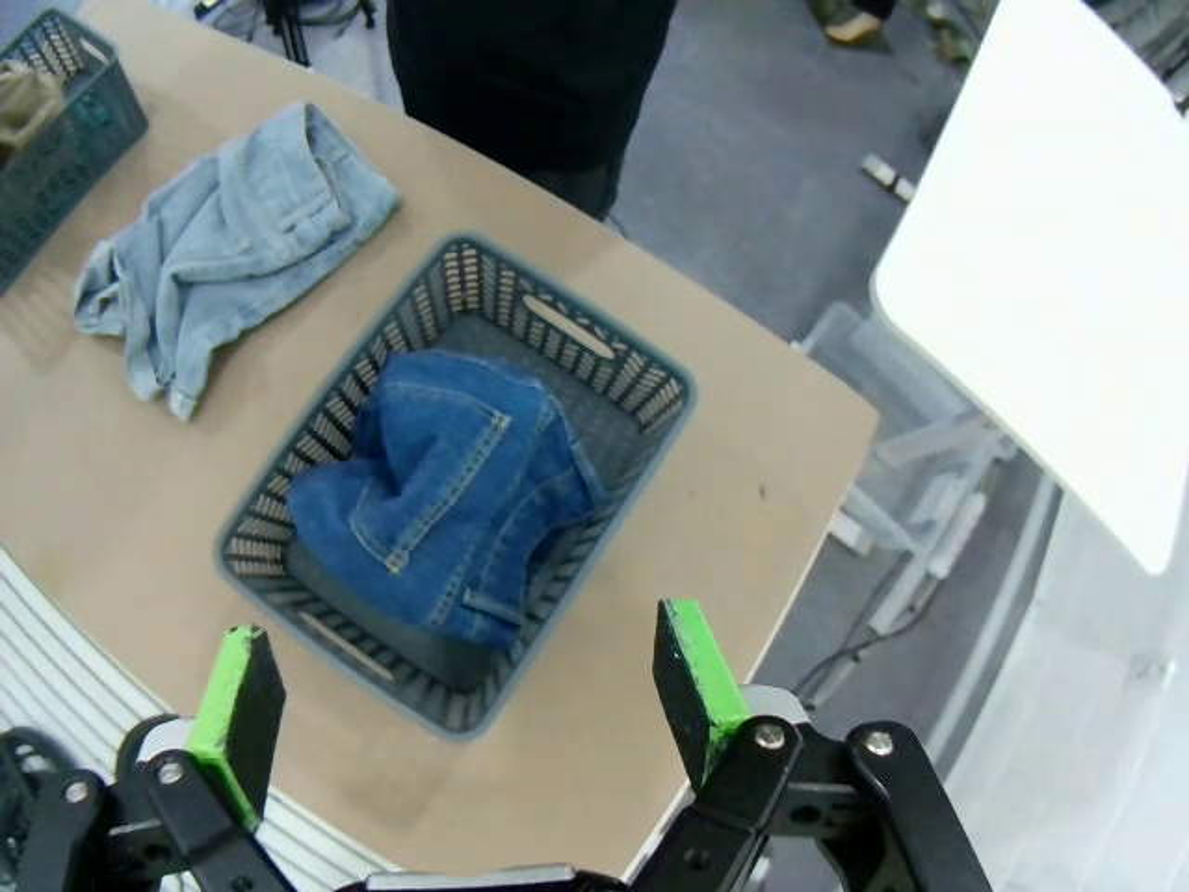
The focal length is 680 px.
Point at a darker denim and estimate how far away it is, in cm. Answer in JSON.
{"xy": [469, 465], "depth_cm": 42.1}
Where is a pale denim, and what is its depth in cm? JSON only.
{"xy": [262, 218], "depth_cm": 54.6}
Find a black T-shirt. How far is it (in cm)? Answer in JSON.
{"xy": [539, 82], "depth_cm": 61.3}
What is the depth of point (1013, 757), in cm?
122.2
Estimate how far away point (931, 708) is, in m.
1.500
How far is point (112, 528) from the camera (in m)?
0.506
